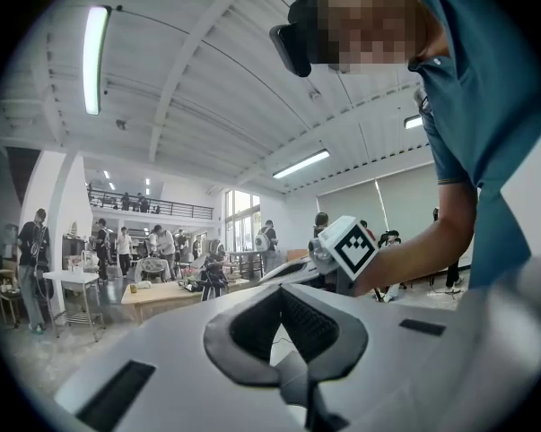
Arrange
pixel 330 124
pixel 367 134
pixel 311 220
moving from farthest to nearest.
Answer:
pixel 311 220
pixel 367 134
pixel 330 124

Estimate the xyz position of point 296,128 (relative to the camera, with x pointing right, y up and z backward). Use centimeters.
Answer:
(39.1, 134.1, -183.3)

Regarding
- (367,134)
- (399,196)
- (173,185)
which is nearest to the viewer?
(367,134)

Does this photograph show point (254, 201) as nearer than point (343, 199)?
No

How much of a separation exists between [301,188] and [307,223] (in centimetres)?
111.6

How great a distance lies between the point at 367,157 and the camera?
2.534 meters

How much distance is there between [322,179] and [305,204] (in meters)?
0.913

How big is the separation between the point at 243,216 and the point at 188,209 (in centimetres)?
246.8

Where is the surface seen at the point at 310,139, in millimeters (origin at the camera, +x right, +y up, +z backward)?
(650, 1251, -1970)

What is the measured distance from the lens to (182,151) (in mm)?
2055

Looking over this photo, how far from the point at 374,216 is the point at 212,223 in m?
6.113

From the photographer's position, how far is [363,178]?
9.617 feet

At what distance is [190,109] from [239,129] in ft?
2.423

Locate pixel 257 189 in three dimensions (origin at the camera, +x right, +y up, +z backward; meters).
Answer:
(-0.374, 0.732, -3.686)

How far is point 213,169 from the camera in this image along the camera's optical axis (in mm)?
2756

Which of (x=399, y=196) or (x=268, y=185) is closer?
(x=399, y=196)

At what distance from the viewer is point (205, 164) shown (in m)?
2.552

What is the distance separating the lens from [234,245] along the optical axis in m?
5.531

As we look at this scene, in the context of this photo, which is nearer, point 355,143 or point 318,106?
point 318,106

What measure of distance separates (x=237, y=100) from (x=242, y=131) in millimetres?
519

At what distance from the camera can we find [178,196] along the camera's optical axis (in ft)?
16.885

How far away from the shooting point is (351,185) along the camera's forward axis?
3203 millimetres

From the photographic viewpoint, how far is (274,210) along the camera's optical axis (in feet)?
15.962
